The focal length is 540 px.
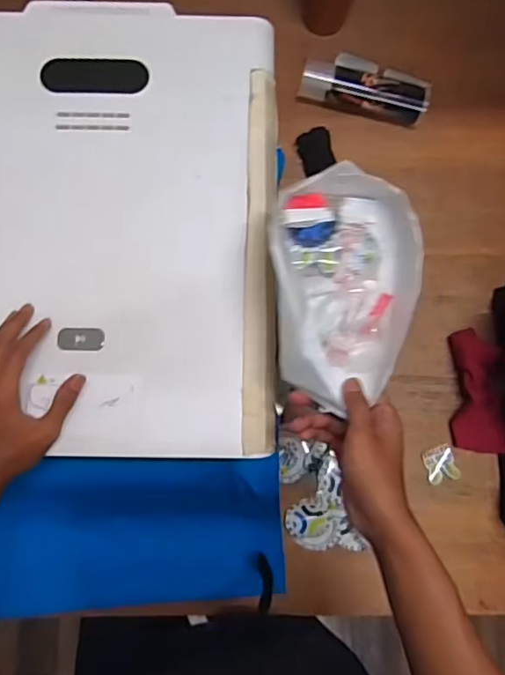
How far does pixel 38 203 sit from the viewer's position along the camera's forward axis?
1.905 ft

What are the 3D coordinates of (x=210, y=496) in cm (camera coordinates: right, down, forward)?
(-5.5, 20.6, 69.7)

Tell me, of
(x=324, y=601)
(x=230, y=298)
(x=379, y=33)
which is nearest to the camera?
(x=230, y=298)

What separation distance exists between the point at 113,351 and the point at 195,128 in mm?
264

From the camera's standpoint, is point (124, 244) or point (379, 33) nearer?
point (124, 244)

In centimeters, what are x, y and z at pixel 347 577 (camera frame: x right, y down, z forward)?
(12.3, 31.5, 71.9)

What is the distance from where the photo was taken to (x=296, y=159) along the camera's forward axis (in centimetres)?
79.1

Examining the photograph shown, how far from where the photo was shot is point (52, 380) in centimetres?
55.0

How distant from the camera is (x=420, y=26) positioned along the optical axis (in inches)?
33.26

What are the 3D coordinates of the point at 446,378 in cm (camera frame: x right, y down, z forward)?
(26.0, 5.5, 74.4)

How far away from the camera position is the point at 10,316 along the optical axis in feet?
1.793

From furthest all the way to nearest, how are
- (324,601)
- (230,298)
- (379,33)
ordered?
(379,33), (324,601), (230,298)

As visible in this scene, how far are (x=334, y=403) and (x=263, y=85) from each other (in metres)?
0.372

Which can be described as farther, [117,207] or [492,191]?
[492,191]

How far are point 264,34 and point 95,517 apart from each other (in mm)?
615

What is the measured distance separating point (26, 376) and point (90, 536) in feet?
0.792

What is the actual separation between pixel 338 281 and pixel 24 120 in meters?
0.393

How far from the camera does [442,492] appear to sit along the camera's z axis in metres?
0.727

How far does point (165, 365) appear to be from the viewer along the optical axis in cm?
56.3

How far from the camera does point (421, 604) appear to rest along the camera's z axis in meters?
0.440

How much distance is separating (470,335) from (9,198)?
1.973 feet

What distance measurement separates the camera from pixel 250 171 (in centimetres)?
59.4
